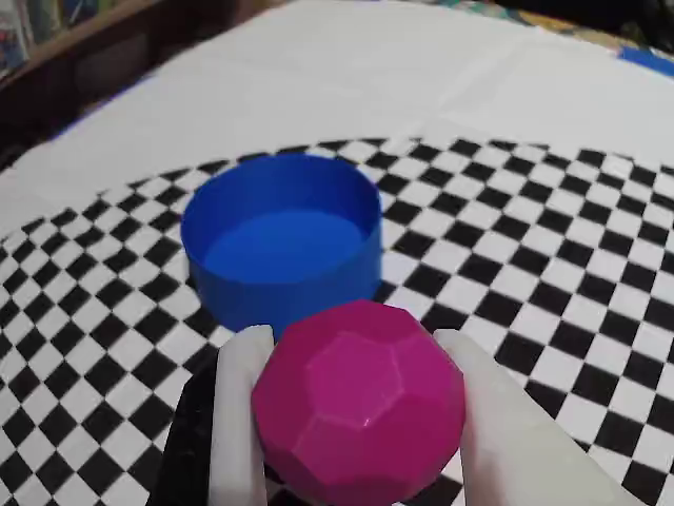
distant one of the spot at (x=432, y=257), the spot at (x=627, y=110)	The spot at (x=627, y=110)
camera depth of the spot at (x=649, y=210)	13.0 inches
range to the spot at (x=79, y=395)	9.8 inches
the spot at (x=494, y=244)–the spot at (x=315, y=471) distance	9.9 inches
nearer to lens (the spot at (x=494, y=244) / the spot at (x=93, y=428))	The spot at (x=93, y=428)
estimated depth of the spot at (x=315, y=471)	3.0 inches
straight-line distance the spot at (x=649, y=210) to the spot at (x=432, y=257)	5.8 inches
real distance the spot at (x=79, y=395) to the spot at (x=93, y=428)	0.9 inches
